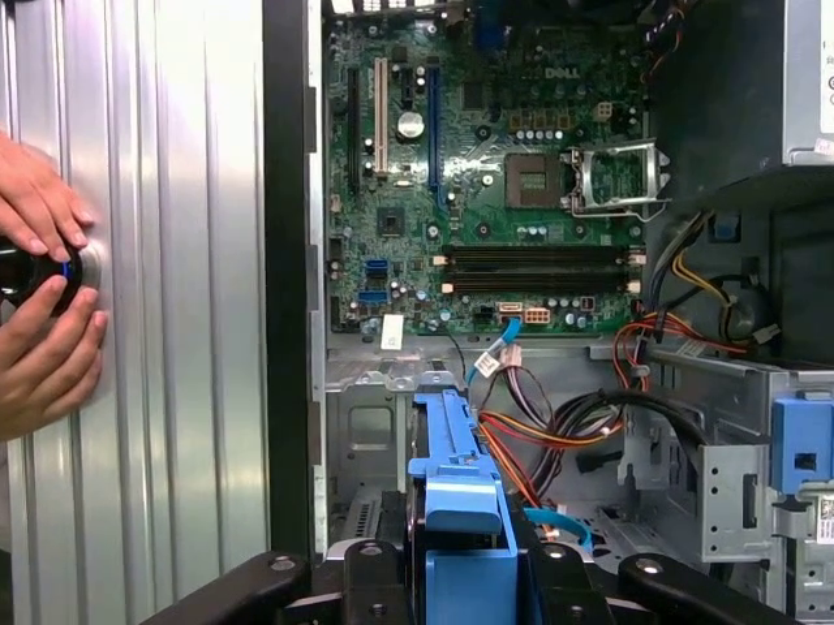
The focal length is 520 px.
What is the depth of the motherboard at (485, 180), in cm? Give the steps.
True size ≈ 23.5 cm
Edges: (485, 27), (485, 332)
Size in pixels = 332 - 27 = 305 px
Depth = focal length * true size / size in pixels = 520 * 23.5 / 305 = 40.1 cm
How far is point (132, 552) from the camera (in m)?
0.43
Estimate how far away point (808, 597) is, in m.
0.27
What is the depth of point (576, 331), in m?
0.41
